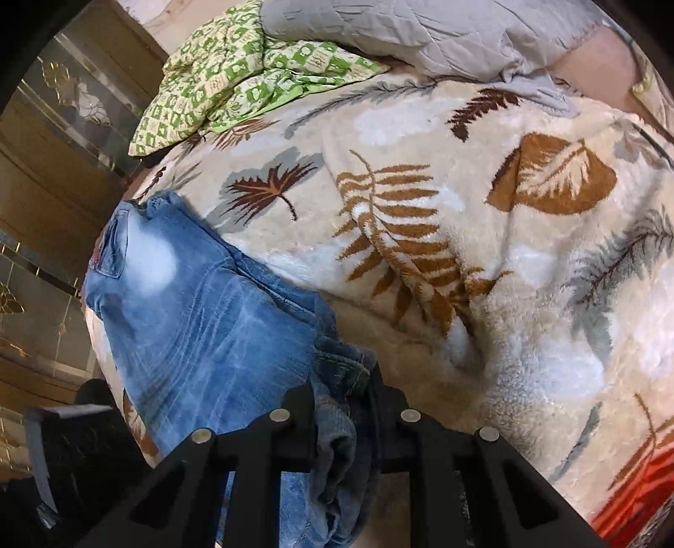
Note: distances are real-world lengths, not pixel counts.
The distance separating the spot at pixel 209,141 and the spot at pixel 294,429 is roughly 20.0 inches.
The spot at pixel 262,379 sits 5.3 inches from the camera.
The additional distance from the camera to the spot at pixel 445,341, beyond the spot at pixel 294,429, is 2.5 inches.
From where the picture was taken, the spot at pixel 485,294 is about 5.0 inches away.
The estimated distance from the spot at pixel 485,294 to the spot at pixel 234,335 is 6.0 inches.
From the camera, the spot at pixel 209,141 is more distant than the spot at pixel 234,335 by 8.8 inches.
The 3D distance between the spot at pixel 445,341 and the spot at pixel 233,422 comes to 5.3 inches.
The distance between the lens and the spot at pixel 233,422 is 5.4 inches.
